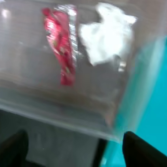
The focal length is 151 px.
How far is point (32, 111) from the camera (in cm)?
21.0
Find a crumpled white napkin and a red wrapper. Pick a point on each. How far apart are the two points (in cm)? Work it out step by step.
Crumpled white napkin: at (107, 39), depth ≈ 23.1 cm
Red wrapper: at (61, 46), depth ≈ 25.3 cm
Difference in the image plane ≈ 7.3 cm
Depth difference = 25.3 − 23.1 = 2.2 cm
Total distance = √(difference in the image plane² + depth difference²) = √(7.3² + 2.2²) = 7.6 cm
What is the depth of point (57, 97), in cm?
29.4
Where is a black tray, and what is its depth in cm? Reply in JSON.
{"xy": [43, 138], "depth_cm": 31.5}
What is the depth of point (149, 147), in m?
0.070
